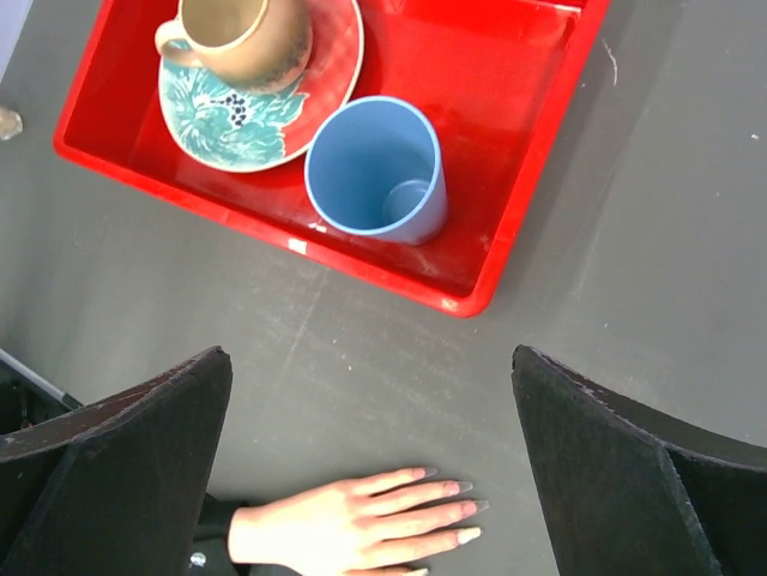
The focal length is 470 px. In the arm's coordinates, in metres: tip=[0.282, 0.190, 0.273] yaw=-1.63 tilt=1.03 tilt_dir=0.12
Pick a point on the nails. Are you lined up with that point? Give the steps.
Nails: pixel (466, 510)
Spot straight below the gripper: (461, 356)
Offset right in the image: about 0.003 m
Offset up in the image: about -0.122 m
Image right, in the arm's axes = (cos(yaw), sin(yaw)) = (cos(-1.63), sin(-1.63)) = (-0.059, -0.998)
Image up, in the arm's axes = (-sin(yaw), cos(yaw)) = (0.998, -0.059)
Move = offset right * image right + offset up * image up = 0.003 * (-0.059, -0.998) + (-0.122) * (0.998, -0.059) = (-0.122, 0.004) m
Target = tip + move = (0.282, 0.190) + (-0.122, 0.004) = (0.160, 0.194) m
Distance to move = sqrt((-0.122)^2 + 0.004^2) = 0.122 m
Lined up (within 0.02 m)? 0.122 >= 0.02, so no
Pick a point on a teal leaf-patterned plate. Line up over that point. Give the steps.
Teal leaf-patterned plate: pixel (210, 114)
Spot straight below the gripper: (461, 356)
Offset right in the image: about -0.239 m
Offset up in the image: about 0.234 m
Image right, in the arm's axes = (cos(yaw), sin(yaw)) = (cos(-1.63), sin(-1.63)) = (-0.059, -0.998)
Image up, in the arm's axes = (-sin(yaw), cos(yaw)) = (0.998, -0.059)
Move = offset right * image right + offset up * image up = -0.239 * (-0.059, -0.998) + 0.234 * (0.998, -0.059) = (0.248, 0.225) m
Target = tip + move = (0.282, 0.190) + (0.248, 0.225) = (0.530, 0.415) m
Distance to move = sqrt(0.248^2 + 0.225^2) = 0.335 m
Lined up already (within 0.02 m)? 0.335 >= 0.02, so no
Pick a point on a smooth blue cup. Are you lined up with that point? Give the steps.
Smooth blue cup: pixel (374, 168)
Spot straight below the gripper: (461, 356)
Offset right in the image: about -0.059 m
Offset up in the image: about 0.145 m
Image right, in the arm's axes = (cos(yaw), sin(yaw)) = (cos(-1.63), sin(-1.63)) = (-0.059, -0.998)
Image up, in the arm's axes = (-sin(yaw), cos(yaw)) = (0.998, -0.059)
Move = offset right * image right + offset up * image up = -0.059 * (-0.059, -0.998) + 0.145 * (0.998, -0.059) = (0.148, 0.050) m
Target = tip + move = (0.282, 0.190) + (0.148, 0.050) = (0.430, 0.240) m
Distance to move = sqrt(0.148^2 + 0.050^2) = 0.156 m
Lined up (within 0.02 m)? 0.156 >= 0.02, so no
